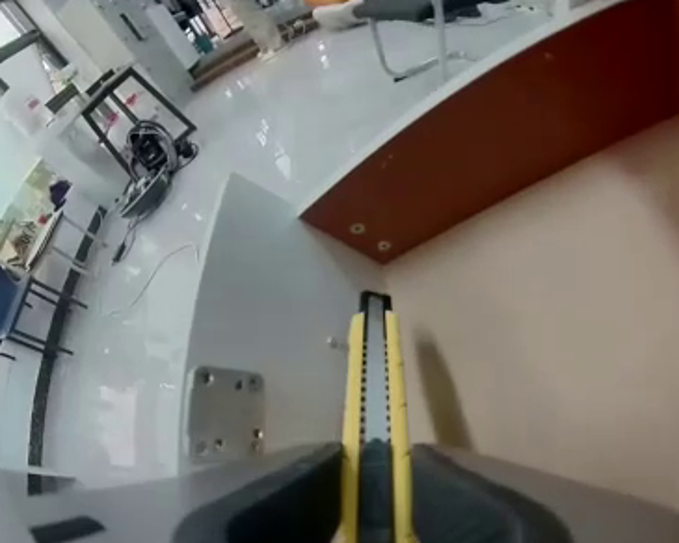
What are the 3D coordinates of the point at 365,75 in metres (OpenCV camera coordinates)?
(0.125, -1.183, 1.536)

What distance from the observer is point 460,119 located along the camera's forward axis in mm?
138

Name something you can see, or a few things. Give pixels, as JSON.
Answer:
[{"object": "yellow knife", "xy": [371, 400]}]

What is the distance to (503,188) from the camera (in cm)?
17.0

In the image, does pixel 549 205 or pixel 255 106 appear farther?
pixel 255 106

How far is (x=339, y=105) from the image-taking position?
4.646 ft

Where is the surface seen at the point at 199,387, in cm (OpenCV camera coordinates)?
(-6.2, 4.9, 11.3)

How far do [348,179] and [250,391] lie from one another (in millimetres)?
135

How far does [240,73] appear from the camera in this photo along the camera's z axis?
9.163ft

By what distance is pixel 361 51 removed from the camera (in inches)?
72.18

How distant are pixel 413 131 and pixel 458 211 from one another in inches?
2.82

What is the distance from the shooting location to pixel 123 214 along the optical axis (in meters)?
1.518

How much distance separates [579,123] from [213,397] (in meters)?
0.243

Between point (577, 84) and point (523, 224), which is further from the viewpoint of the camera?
point (523, 224)

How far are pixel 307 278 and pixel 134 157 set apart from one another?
225.3 cm

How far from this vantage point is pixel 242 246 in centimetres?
16.9

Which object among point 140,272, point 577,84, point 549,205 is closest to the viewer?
point 577,84

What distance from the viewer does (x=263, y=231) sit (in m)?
0.184
